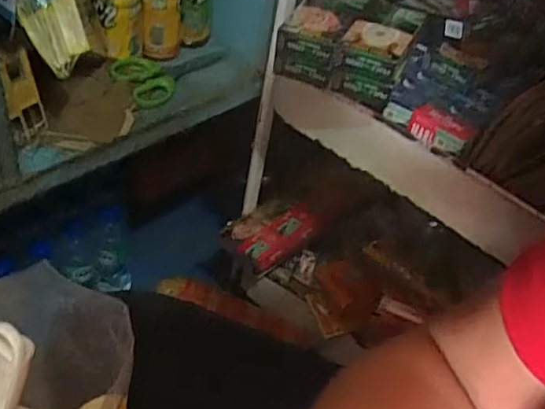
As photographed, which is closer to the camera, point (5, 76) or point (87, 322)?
point (87, 322)

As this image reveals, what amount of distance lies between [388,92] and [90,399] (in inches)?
14.43

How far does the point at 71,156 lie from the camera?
603mm

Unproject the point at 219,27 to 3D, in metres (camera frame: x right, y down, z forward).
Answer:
(-0.105, -0.341, 1.168)

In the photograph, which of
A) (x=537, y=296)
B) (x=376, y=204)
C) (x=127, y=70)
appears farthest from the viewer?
(x=376, y=204)

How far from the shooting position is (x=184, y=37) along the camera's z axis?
0.80 meters

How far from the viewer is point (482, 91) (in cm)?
59.3

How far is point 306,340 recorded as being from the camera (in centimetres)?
81.4

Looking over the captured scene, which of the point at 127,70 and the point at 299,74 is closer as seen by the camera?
the point at 299,74

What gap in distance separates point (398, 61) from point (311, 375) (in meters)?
0.31

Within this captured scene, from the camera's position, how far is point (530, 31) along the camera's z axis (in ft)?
2.13

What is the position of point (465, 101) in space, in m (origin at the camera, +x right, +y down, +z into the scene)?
(0.181, -0.096, 0.586)

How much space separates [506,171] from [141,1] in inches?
17.85

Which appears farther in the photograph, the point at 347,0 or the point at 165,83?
the point at 165,83

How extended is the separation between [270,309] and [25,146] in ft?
1.40

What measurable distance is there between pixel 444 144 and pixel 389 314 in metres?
0.27

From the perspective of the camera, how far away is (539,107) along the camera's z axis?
0.51 metres

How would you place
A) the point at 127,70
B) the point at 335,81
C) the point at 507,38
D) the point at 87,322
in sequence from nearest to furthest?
the point at 87,322
the point at 335,81
the point at 507,38
the point at 127,70

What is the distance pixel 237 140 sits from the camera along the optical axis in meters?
0.92

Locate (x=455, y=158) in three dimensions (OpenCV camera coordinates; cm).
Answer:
(16.1, -4.0, 54.4)

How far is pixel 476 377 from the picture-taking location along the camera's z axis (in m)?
0.29

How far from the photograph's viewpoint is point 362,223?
32.60 inches

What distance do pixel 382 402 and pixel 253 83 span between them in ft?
1.75
